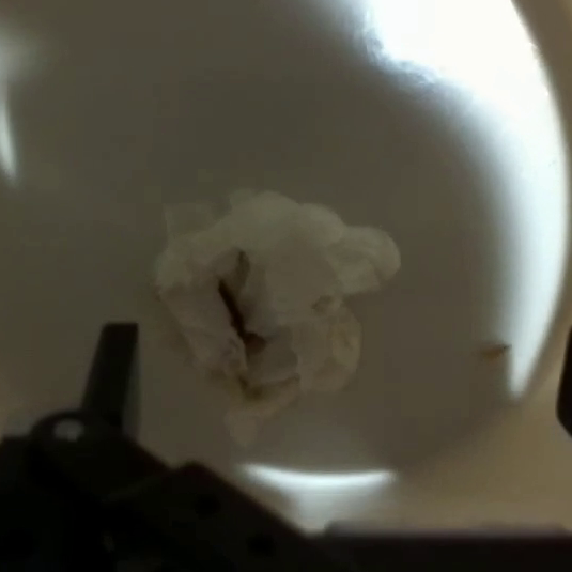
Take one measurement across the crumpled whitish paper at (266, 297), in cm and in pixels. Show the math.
Real span ≈ 5.3 cm
Opposite edges: (184, 342), (385, 233)
Span in the image = √((385 − 184)² + (342 − 233)²) = 229 px
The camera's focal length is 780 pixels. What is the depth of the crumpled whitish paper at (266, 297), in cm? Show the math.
Depth = focal length × real span / span in the image = 780 × 5.3 / 229 = 18.1 cm
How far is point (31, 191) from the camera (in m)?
0.207
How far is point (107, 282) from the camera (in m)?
0.212
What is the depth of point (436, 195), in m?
0.209
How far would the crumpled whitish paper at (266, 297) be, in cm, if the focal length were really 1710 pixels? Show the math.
Depth = focal length × real span / span in the image = 1710 × 5.3 / 229 = 39.6 cm
